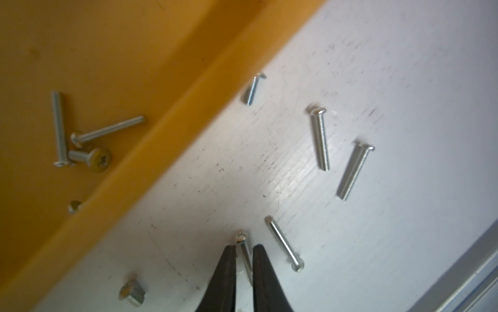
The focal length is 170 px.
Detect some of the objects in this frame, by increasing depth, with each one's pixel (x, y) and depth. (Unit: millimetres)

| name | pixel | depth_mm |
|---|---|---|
| silver metal screw | [63, 160] | 83 |
| silver metal screw | [79, 139] | 83 |
| silver metal screw | [98, 159] | 84 |
| silver metal screw | [251, 92] | 88 |
| silver metal screw | [317, 114] | 93 |
| silver metal screw | [132, 291] | 96 |
| silver metal screw | [361, 150] | 100 |
| silver metal screw | [241, 236] | 101 |
| silver metal screw | [297, 264] | 106 |

